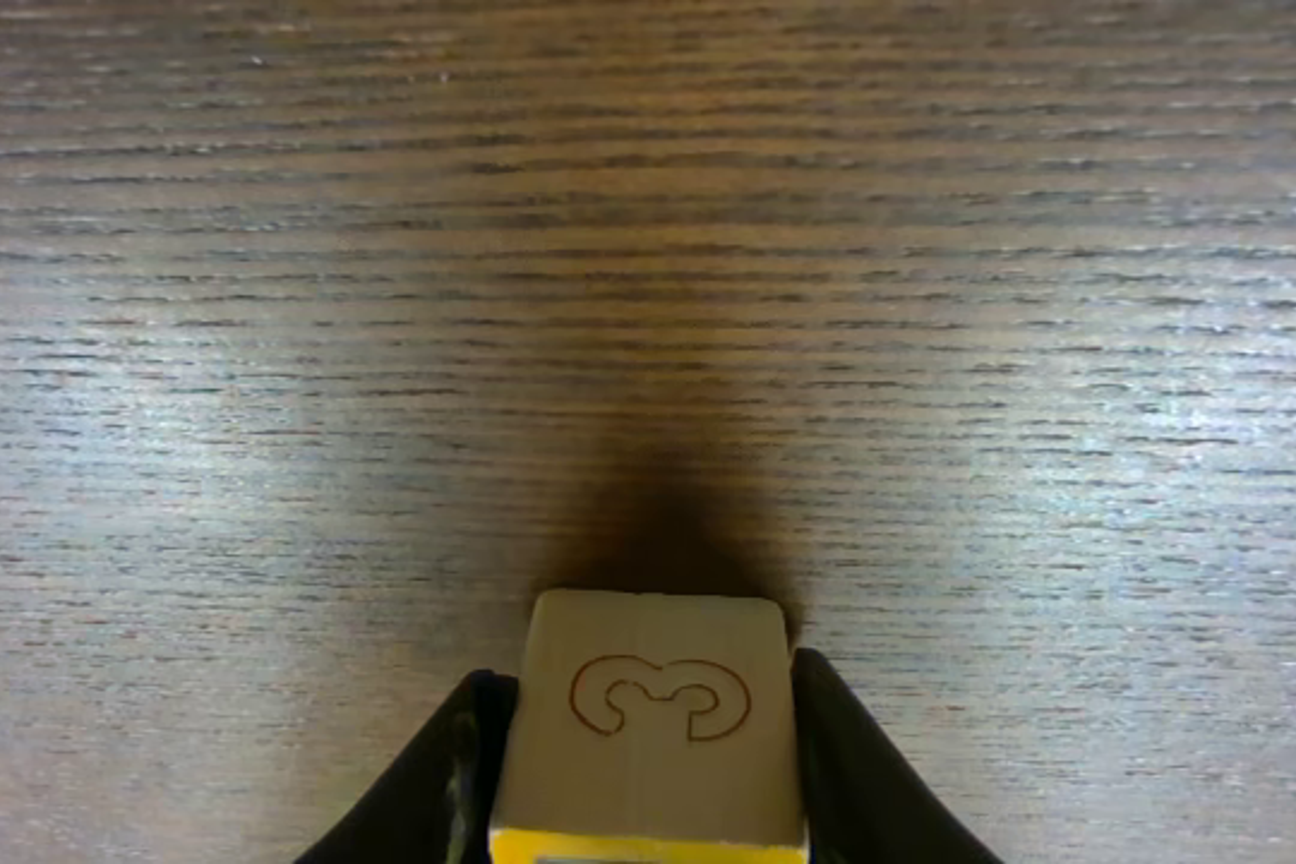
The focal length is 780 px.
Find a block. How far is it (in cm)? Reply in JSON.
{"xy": [649, 769], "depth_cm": 7.5}
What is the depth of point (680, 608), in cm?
9.1
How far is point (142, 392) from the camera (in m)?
0.08
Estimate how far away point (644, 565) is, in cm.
9.2
